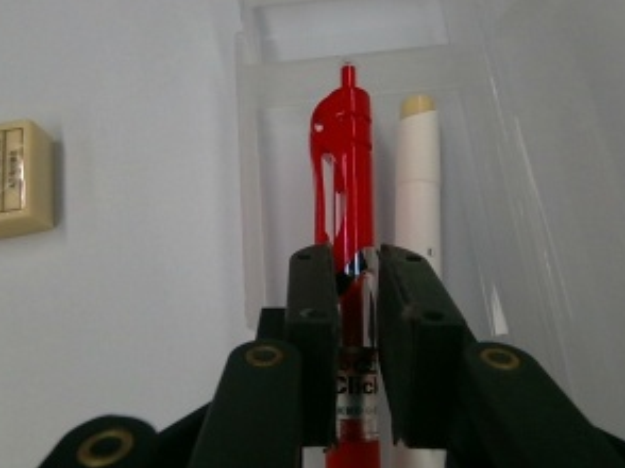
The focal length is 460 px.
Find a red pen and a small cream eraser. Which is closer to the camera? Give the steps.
Red pen: at (341, 115), depth ≈ 9.7 cm
Small cream eraser: at (5, 175), depth ≈ 13.5 cm
Comparison: 9.7 < 13.5
Closer: red pen
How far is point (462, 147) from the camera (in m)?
0.143
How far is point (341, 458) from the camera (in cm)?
8.3
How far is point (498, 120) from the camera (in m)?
0.145
